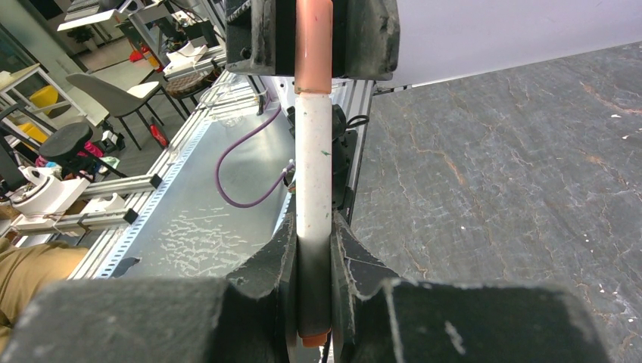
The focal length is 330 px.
How far off is point (515, 95) from whoever took this picture, in centimeters? Return JSON.
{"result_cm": 57.5}
If you measured straight from point (214, 51) to point (236, 107) with a ruler, what would you get, in centimeters? Return JSON.
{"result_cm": 53.6}
Not the pixel distance, the real one: how far is point (283, 291) from point (515, 95), in centimeters? Return JSON.
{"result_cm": 64.2}
For my depth test, please say which of point (119, 103) and point (283, 291) is the farther object. Return JSON.
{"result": "point (119, 103)"}
distance from camera to point (456, 185), in centimeters? Return JSON.
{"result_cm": 48.9}
What's the straight distance from point (119, 103) over to point (456, 185), in centimeters? Return JSON.
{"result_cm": 276.2}
Estimate the camera's range to point (236, 107). (in centimeters) Return JSON.
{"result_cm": 94.8}
